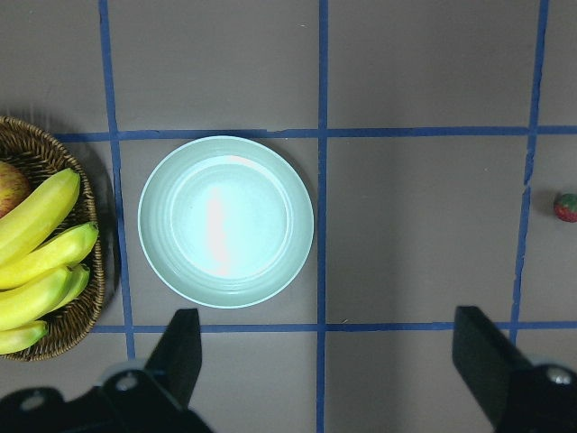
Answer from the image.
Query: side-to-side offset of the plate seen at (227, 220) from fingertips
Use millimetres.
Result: 99 to the left
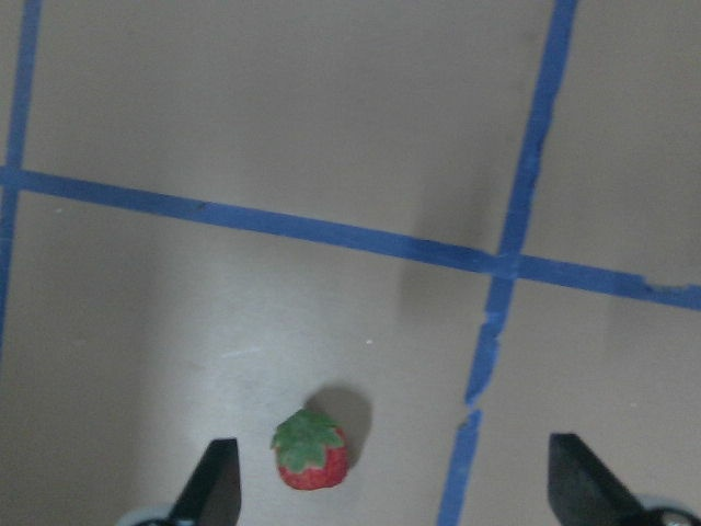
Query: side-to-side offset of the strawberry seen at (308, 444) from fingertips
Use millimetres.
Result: 30 to the left
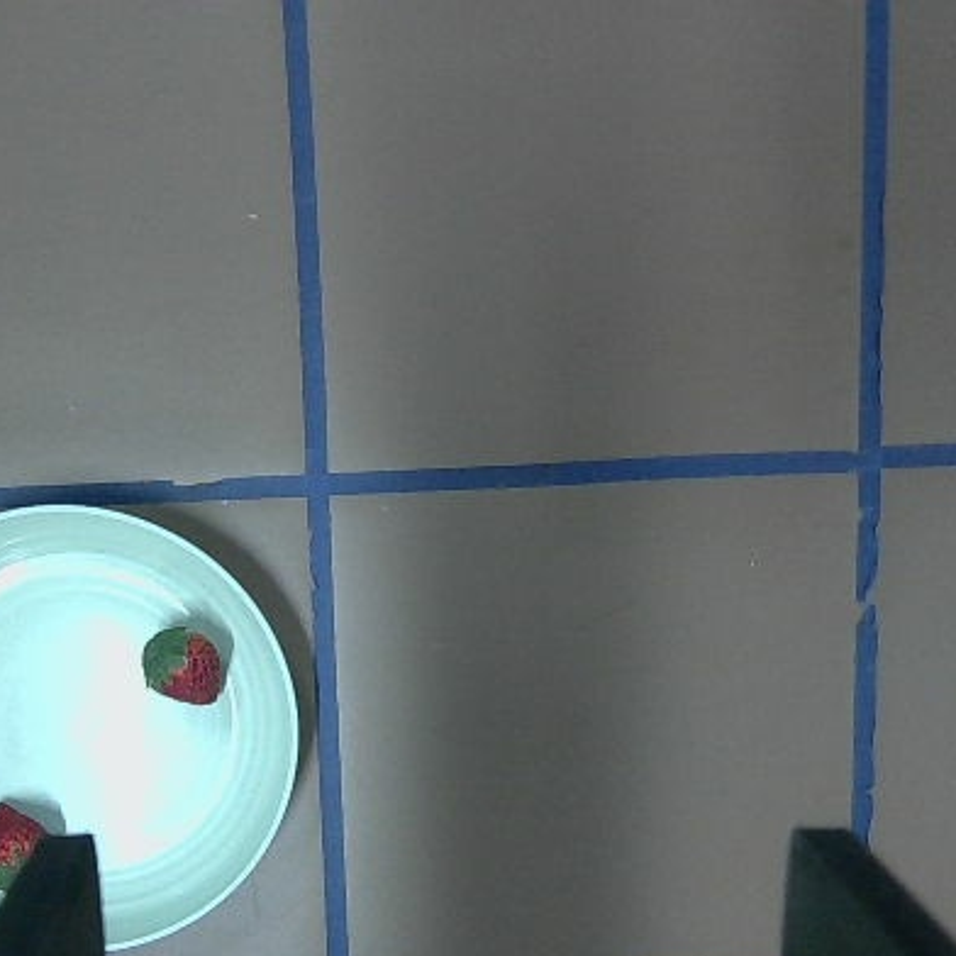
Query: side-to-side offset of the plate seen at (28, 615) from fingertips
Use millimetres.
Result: 166 to the left
